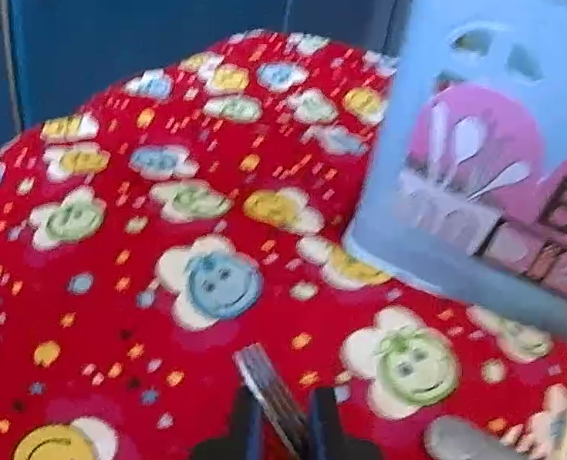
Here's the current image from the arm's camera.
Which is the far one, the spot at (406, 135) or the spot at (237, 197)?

spot at (237, 197)

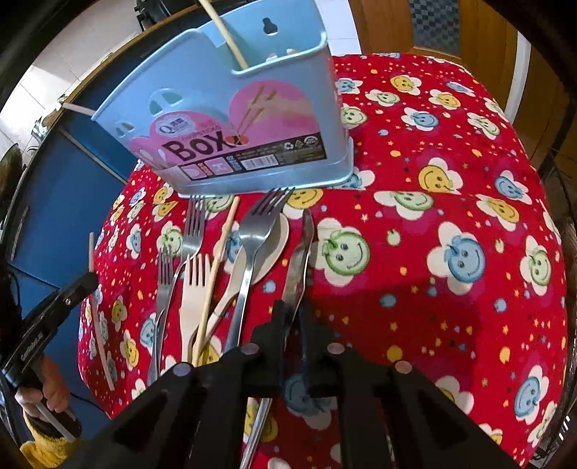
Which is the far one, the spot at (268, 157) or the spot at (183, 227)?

spot at (183, 227)

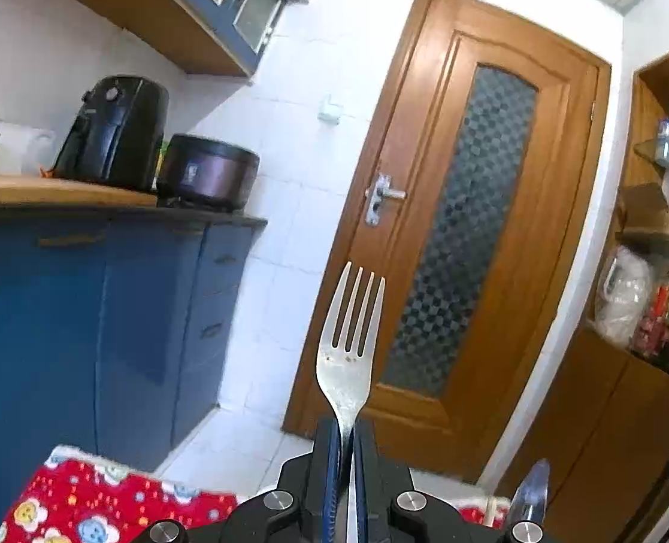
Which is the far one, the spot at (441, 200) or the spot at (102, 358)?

spot at (441, 200)

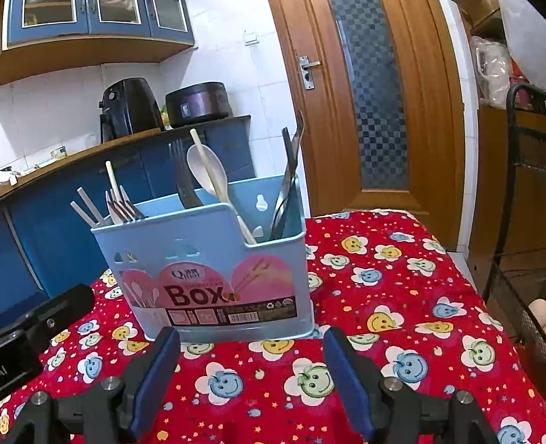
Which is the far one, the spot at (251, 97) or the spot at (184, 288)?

spot at (251, 97)

